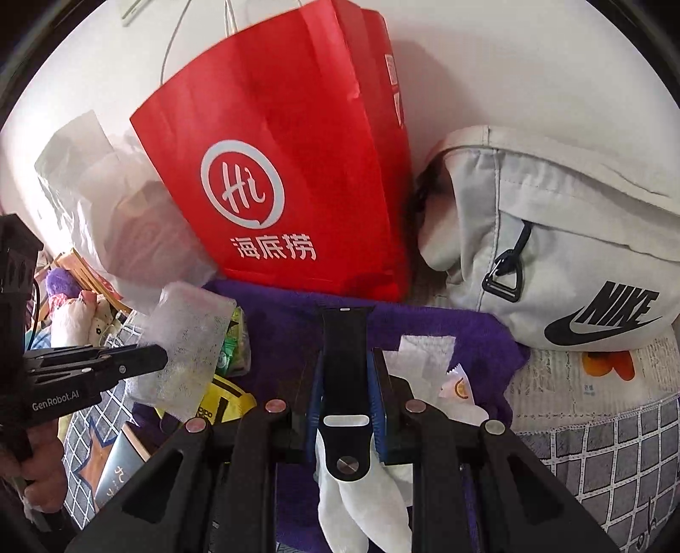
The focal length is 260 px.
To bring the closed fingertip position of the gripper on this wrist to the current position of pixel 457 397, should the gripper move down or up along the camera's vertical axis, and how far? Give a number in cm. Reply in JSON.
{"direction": "down", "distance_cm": 4.3}

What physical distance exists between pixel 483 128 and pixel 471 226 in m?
0.074

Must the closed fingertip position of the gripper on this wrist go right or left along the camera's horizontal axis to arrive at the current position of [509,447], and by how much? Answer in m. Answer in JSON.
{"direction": "right", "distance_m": 0.045}

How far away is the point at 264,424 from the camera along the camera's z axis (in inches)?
2.65

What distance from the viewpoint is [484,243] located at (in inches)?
7.07

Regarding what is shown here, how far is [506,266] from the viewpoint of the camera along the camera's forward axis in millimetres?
168

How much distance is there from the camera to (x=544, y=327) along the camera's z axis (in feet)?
0.554

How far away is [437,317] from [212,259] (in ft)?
0.952

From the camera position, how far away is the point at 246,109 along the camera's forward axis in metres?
0.135

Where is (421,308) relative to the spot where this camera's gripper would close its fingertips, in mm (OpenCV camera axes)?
(64, -20, 89)

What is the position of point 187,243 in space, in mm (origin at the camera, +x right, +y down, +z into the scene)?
(-206, -61, 294)

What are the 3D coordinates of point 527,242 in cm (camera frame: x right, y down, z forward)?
(12.8, -3.3, 15.0)

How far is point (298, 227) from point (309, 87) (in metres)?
0.112

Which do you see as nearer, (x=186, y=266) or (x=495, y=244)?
(x=495, y=244)

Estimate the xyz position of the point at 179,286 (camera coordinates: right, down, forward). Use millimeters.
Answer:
(-138, -2, 186)

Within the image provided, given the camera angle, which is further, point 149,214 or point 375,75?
point 149,214

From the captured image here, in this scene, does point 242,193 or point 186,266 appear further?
point 186,266

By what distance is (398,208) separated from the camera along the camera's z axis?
0.655 ft

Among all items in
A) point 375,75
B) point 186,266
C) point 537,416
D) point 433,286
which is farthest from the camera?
point 186,266

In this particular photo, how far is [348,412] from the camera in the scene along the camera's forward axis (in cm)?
10.6

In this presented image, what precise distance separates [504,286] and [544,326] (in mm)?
54

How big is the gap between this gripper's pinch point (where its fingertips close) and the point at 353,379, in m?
0.015

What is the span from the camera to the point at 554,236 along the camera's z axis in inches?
5.24

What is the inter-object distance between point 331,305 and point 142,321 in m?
0.358

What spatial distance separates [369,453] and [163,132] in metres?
0.275

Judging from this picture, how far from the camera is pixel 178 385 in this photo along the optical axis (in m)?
0.148

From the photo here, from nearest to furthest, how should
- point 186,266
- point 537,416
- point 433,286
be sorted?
point 537,416, point 433,286, point 186,266
